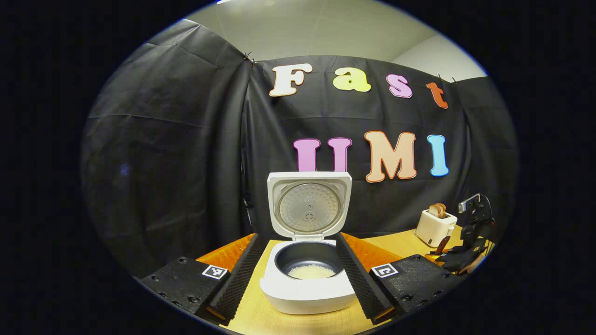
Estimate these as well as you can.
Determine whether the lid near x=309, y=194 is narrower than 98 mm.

No

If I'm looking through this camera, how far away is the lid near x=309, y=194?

Approximately 399 mm

